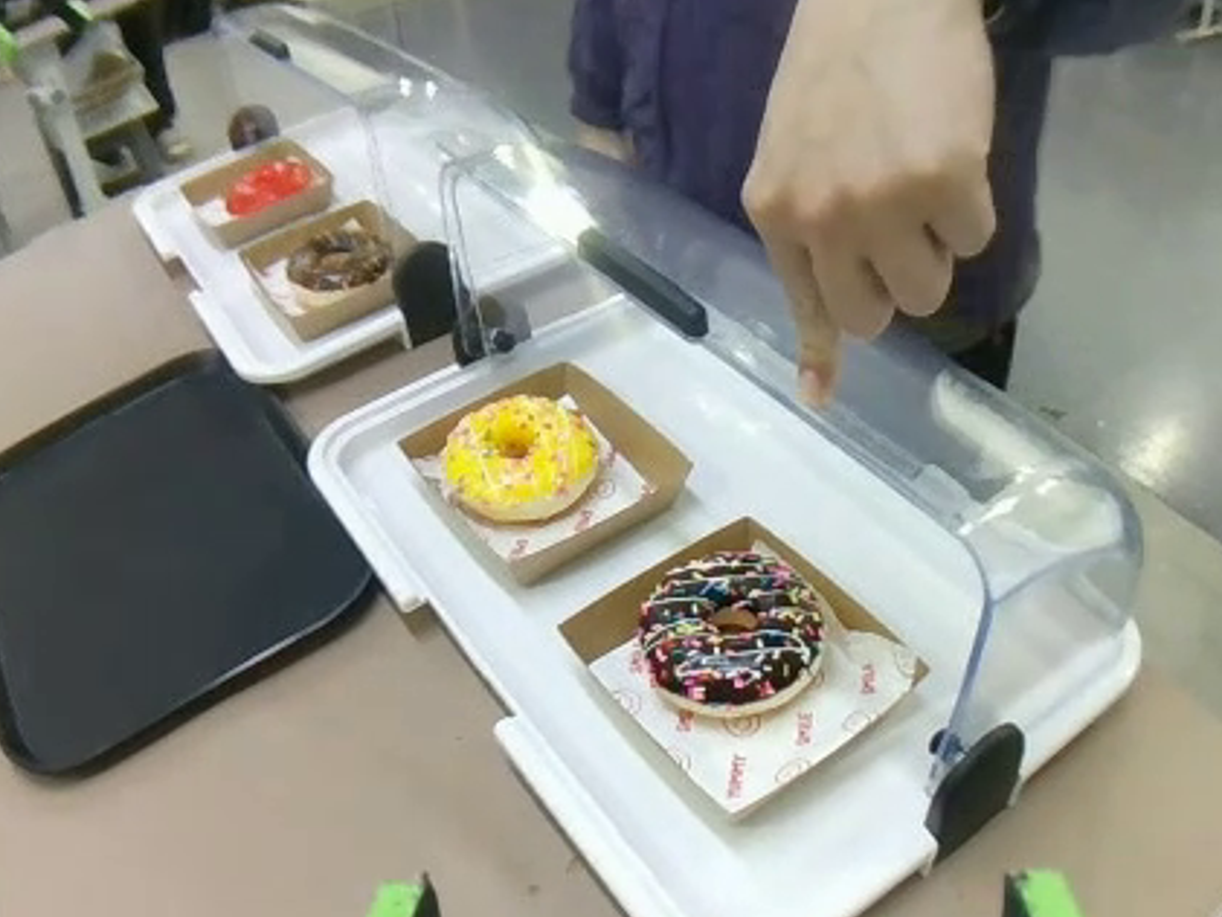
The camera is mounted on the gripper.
[request] Tell me if the donut at pixel (732, 628) would slide into a 0.2 m opening without touching the sides.
[a] No [b] Yes
[reply] [b] Yes
[request] whats closer to the camera the donut at pixel (732, 628) or the black tray
[a] the black tray [b] the donut
[reply] [b] the donut
